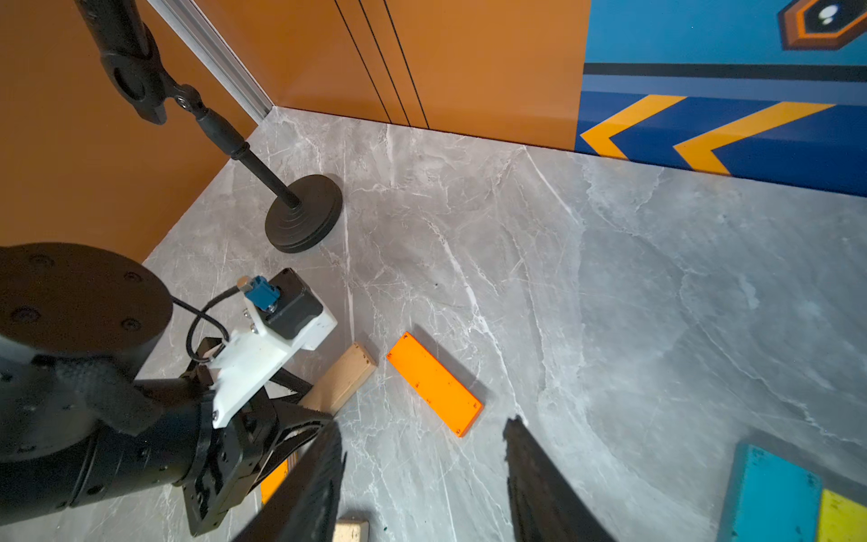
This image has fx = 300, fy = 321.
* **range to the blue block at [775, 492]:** 166 millimetres
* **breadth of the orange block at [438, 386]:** 29 millimetres
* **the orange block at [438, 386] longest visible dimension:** 88 millimetres
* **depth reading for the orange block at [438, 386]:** 248 millimetres
